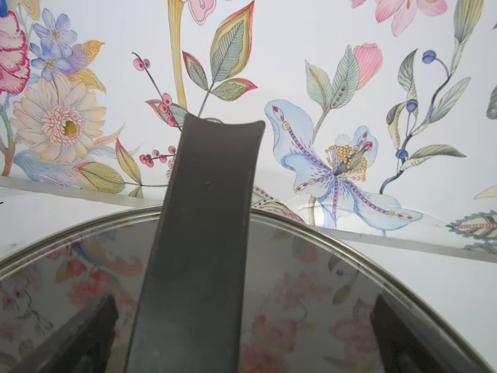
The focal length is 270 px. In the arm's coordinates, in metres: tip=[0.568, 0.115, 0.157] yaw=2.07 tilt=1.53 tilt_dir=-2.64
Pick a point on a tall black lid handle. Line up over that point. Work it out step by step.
Tall black lid handle: at (201, 239)
Where the gripper would land: (245, 310)
Offset right in the image ≈ -0.016 m
Offset up in the image ≈ 0.004 m
Image right, in the arm's axes = (cos(yaw), sin(yaw)) = (cos(2.07), sin(2.07)) = (-0.479, 0.878)
Image up, in the arm's axes = (-sin(yaw), cos(yaw)) = (-0.878, -0.479)
Move = offset right × image right + offset up × image up = -0.016 × (-0.479, 0.878) + 0.004 × (-0.878, -0.479) = (0.004, -0.016) m
New position = tip + move = (0.568, 0.115) + (0.004, -0.016) = (0.572, 0.099) m
Length of the move = √(0.004² + (-0.016)²) = 0.016 m
Lined up before moving (within 0.02 m)? 0.016 < 0.02, so yes
